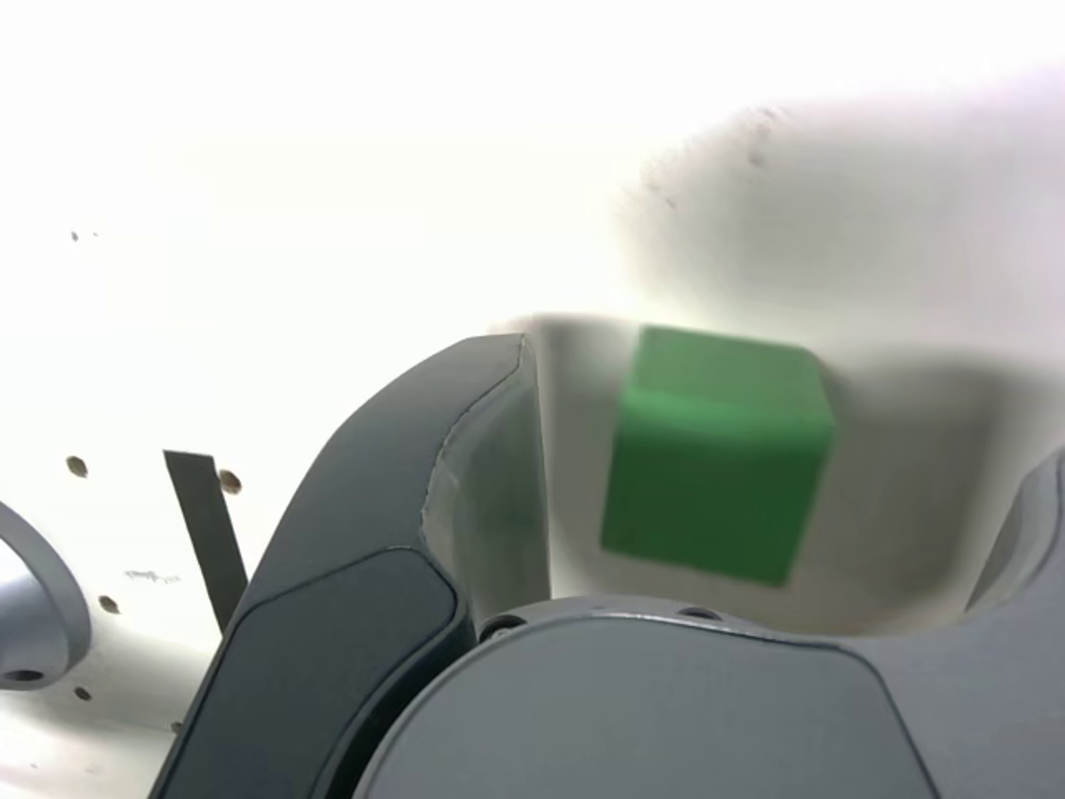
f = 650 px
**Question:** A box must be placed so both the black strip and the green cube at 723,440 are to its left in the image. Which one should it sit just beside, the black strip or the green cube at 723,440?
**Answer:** the green cube

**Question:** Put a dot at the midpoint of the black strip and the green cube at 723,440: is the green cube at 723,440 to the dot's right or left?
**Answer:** right

